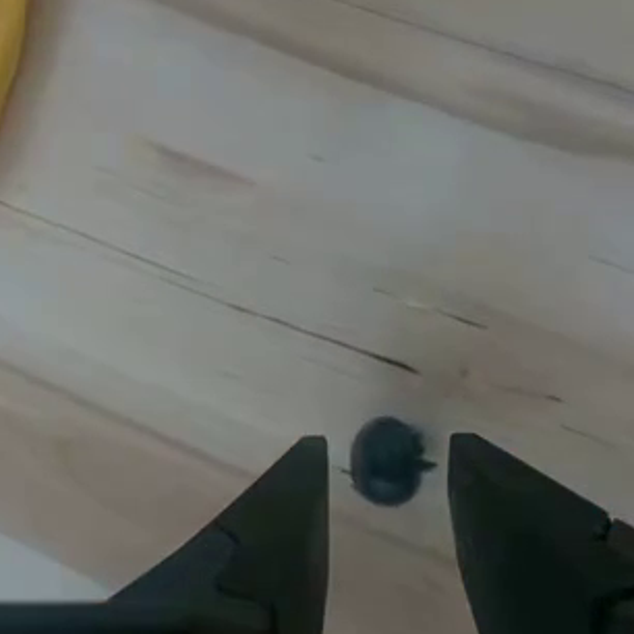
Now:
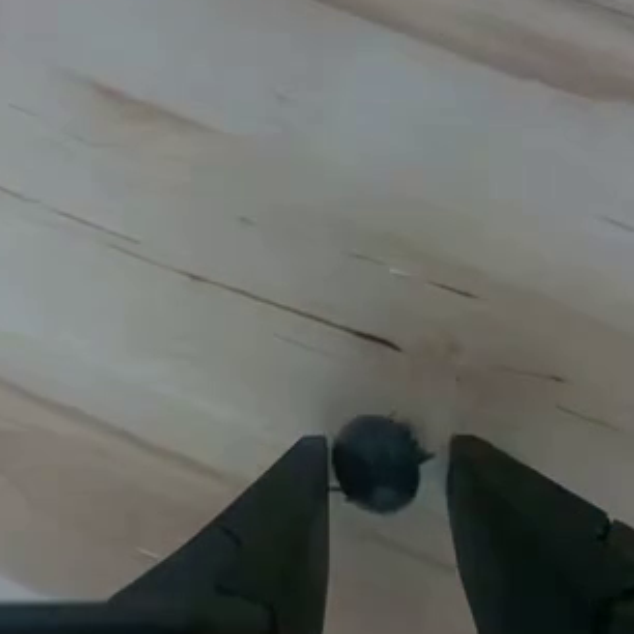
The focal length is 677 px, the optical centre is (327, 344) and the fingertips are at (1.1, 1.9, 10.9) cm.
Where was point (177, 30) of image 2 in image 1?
[230, 104]
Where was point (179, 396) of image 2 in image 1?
[221, 410]
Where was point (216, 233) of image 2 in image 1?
[259, 270]
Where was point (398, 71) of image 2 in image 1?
[417, 136]
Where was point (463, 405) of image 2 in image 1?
[470, 420]
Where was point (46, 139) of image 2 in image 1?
[120, 193]
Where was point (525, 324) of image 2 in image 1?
[526, 351]
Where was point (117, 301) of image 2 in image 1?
[172, 328]
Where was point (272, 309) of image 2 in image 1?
[304, 336]
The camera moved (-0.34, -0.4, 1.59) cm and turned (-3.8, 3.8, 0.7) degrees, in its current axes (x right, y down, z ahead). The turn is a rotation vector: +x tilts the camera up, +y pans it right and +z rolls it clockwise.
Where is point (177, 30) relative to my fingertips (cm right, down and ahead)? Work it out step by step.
In image 1: (230, 104)
Lens distortion: small, but the point shifts too little to triangulate reliably
Depth ≈ 10.3 cm
Right of the camera = (x − centre x) × depth ÷ focal length = (177 − 327) × 10.3 ÷ 677 = -2.3 cm
Down from the camera = (y − centre y) × depth ÷ focal length = (30 − 344) × 10.3 ÷ 677 = -4.8 cm
Offset = (right, down, depth) − fingertips = (-2.3, -4.8, 10.3) − (1.1, 1.9, 10.9) = (-3.4, -6.7, -0.6) cm
Between the fingers? no
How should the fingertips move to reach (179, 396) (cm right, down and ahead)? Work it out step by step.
In image 1: (221, 410)
Lens distortion: small
Corrected for the turn = (221, 410) rotated by (3.8, -3.8, -0.7) degrees = (176, 367)
Shift in y = 367 − 396 = -29 px
Pixels from centre = 367 − 344 = 23 px
Depth = (focal length × move down − pixels from centre × move ahead) ÷ shift = (677 × (-0.4) − 23 × 1.59) ÷ (-29) = (-270.8 − 36.57) ÷ (-29) = -307.37 ÷ (-29) = 10.6 cm
Right of the camera = (x − centre x) × depth ÷ focal length = (179 − 327) × 10.6 ÷ 677 = -2.3 cm
Down from the camera = (y − centre y) × depth ÷ focal length = (396 − 344) × 10.6 ÷ 677 = 0.8 cm
Offset = (right, down, depth) − fingertips = (-2.3, 0.8, 10.6) − (1.1, 1.9, 10.9) = (-3.4, -1.1, -0.3) cm
Between the fingers? maybe
